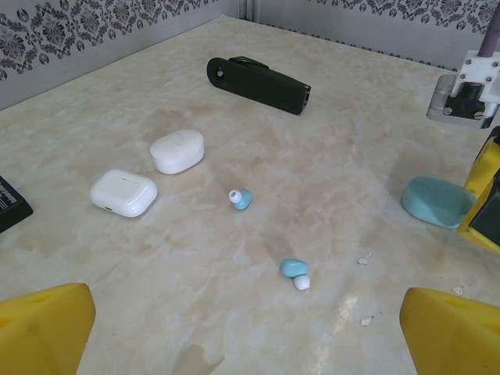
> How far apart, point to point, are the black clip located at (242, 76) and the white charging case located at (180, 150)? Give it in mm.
171
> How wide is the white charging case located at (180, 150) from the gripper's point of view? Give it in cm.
5.7
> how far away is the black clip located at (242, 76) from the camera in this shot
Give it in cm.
42.7
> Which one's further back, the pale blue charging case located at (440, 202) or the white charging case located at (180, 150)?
white charging case
